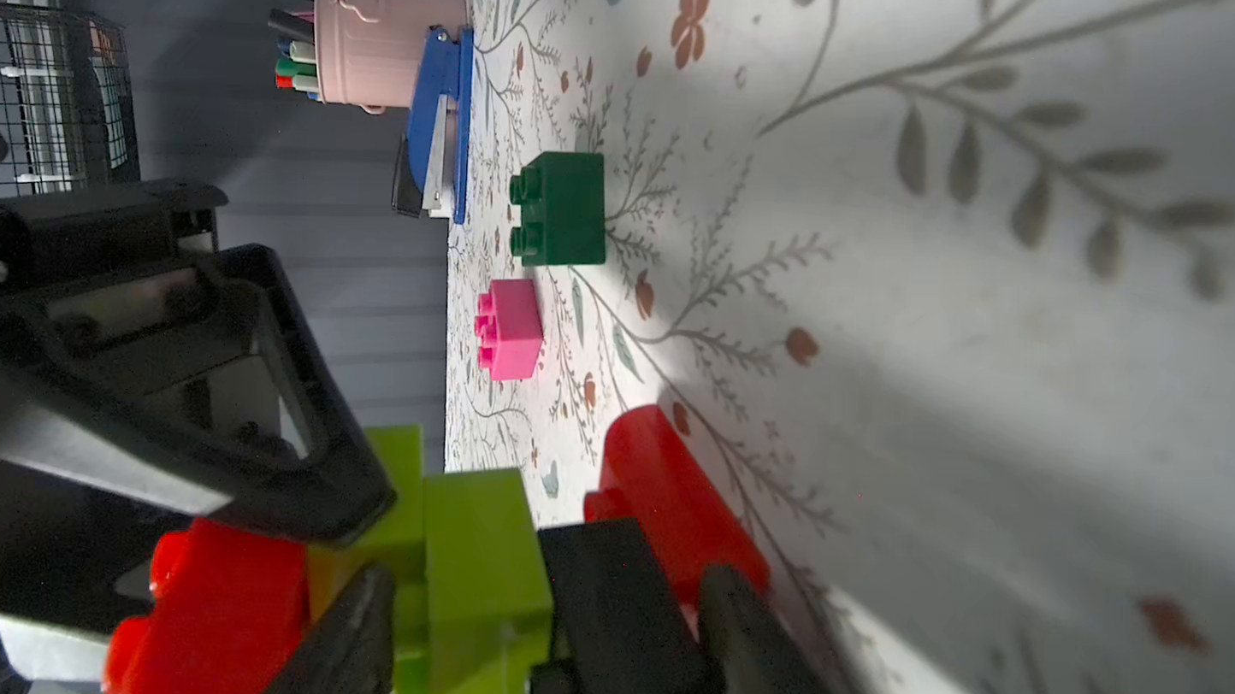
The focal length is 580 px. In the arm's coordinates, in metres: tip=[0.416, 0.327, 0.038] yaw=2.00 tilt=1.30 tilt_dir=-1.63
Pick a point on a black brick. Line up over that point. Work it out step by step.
Black brick: pixel (615, 610)
Where the gripper would land: (560, 596)
Gap right in the image ~ 0.012 m
Gap up in the image ~ 0.004 m
Image right, in the arm's axes = (cos(yaw), sin(yaw)) = (cos(2.00), sin(2.00)) = (-0.416, 0.909)
Image up, in the arm's axes = (-sin(yaw), cos(yaw)) = (-0.909, -0.416)
Move = gap right * image right + gap up * image up = 0.012 * (-0.416, 0.909) + 0.004 * (-0.909, -0.416) = (-0.009, 0.009) m
Target = tip + move = (0.416, 0.327) + (-0.009, 0.009) = (0.407, 0.336) m
Length of the move = sqrt((-0.009)**2 + 0.009**2) = 0.013 m
Lined up before the move (within 0.02 m)? 0.013 < 0.02, so yes
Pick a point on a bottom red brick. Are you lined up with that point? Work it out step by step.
Bottom red brick: pixel (677, 503)
Where the gripper would land: (560, 596)
Gap right in the image ~ -0.005 m, ignoring height (the point only appears right of the landing spot because of the viewpoint)
Gap up in the image ~ 0.010 m
Image right, in the arm's axes = (cos(yaw), sin(yaw)) = (cos(2.00), sin(2.00)) = (-0.416, 0.909)
Image up, in the arm's axes = (-sin(yaw), cos(yaw)) = (-0.909, -0.416)
Move = gap right * image right + gap up * image up = -0.005 * (-0.416, 0.909) + 0.010 * (-0.909, -0.416) = (-0.007, -0.009) m
Target = tip + move = (0.416, 0.327) + (-0.007, -0.009) = (0.409, 0.318) m
Length of the move = sqrt((-0.007)**2 + (-0.009)**2) = 0.011 m
Lined up (within 0.02 m)? 0.011 < 0.02, so yes
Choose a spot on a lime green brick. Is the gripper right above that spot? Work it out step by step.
Lime green brick: pixel (481, 600)
Where the gripper would land: (560, 596)
Gap right in the image ~ 0.006 m, ignoring height (the point only appears left of the landing spot because of the viewpoint)
Gap up in the image ~ 0.005 m
Image right, in the arm's axes = (cos(yaw), sin(yaw)) = (cos(2.00), sin(2.00)) = (-0.416, 0.909)
Image up, in the arm's axes = (-sin(yaw), cos(yaw)) = (-0.909, -0.416)
Move = gap right * image right + gap up * image up = 0.006 * (-0.416, 0.909) + 0.005 * (-0.909, -0.416) = (-0.007, 0.003) m
Target = tip + move = (0.416, 0.327) + (-0.007, 0.003) = (0.409, 0.330) m
Length of the move = sqrt((-0.007)**2 + 0.003**2) = 0.008 m
Lined up (within 0.02 m)? 0.008 < 0.02, so yes
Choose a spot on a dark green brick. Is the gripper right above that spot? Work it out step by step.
Dark green brick: pixel (562, 207)
Where the gripper would land: (560, 596)
Gap right in the image ~ -0.068 m
Gap up in the image ~ 0.068 m
Image right, in the arm's axes = (cos(yaw), sin(yaw)) = (cos(2.00), sin(2.00)) = (-0.416, 0.909)
Image up, in the arm's axes = (-sin(yaw), cos(yaw)) = (-0.909, -0.416)
Move = gap right * image right + gap up * image up = -0.068 * (-0.416, 0.909) + 0.068 * (-0.909, -0.416) = (-0.034, -0.090) m
Target = tip + move = (0.416, 0.327) + (-0.034, -0.090) = (0.382, 0.237) m
Length of the move = sqrt((-0.034)**2 + (-0.090)**2) = 0.096 m
Lined up (within 0.02 m)? 0.096 >= 0.02, so no
